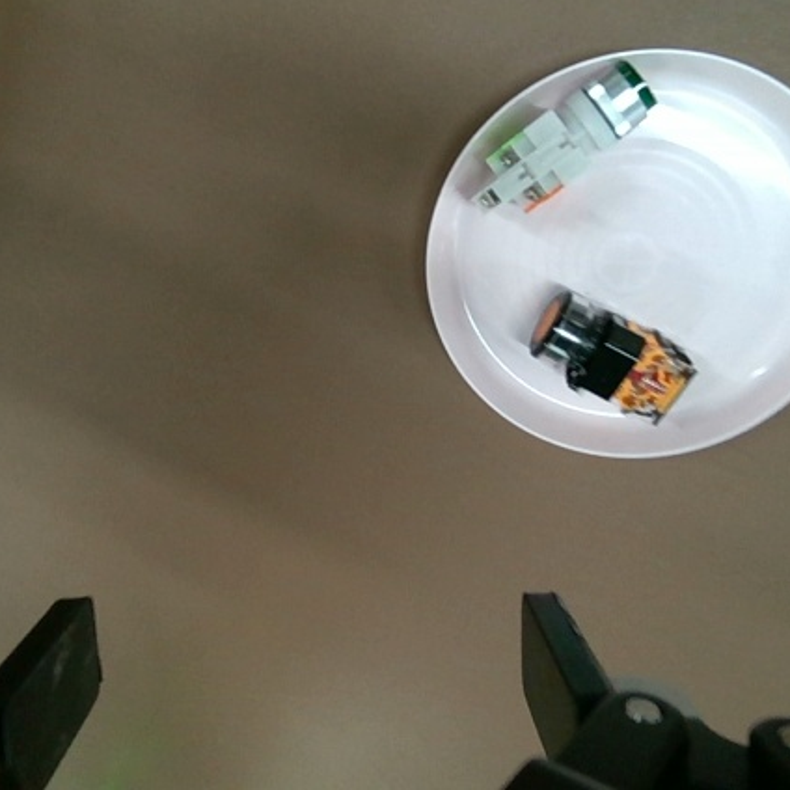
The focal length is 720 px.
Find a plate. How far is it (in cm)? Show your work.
Location: (718, 226)
Opposite edges: (647, 51), (647, 455)
Span in the image = 455 - 51 = 404 px
True span ≈ 18.3 cm
Depth = focal length * true span / span in the image = 720 * 18.3 / 404 = 32.6 cm
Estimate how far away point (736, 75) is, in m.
0.291
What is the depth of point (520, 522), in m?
0.393
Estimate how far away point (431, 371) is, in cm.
37.7
